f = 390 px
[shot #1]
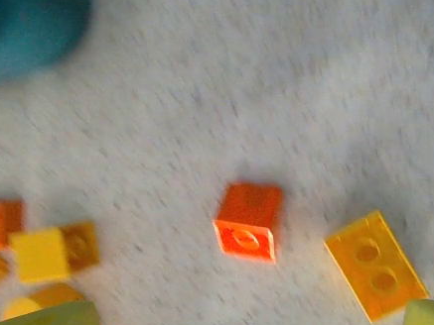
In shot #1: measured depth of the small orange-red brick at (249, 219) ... 201 millimetres.
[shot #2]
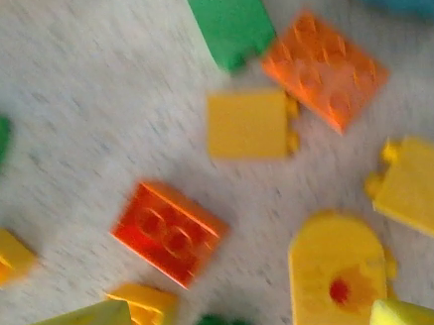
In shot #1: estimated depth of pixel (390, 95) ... 203 millimetres.
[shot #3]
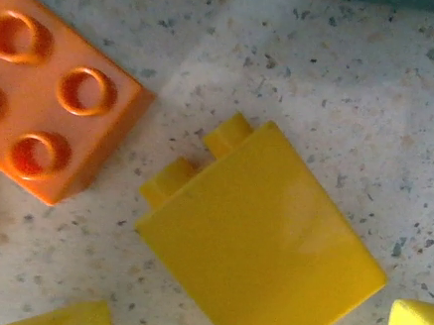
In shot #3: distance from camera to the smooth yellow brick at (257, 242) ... 70 millimetres.
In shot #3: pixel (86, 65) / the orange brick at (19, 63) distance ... 13 millimetres.
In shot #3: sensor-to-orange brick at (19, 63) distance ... 78 millimetres.
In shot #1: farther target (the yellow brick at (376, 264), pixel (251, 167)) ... Pixel (251, 167).
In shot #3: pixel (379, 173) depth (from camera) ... 100 millimetres.
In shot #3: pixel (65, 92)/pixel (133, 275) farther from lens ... Pixel (133, 275).
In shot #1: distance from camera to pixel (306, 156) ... 218 millimetres.
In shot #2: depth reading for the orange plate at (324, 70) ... 165 millimetres.
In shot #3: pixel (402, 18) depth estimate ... 97 millimetres.
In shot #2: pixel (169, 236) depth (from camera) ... 187 millimetres.
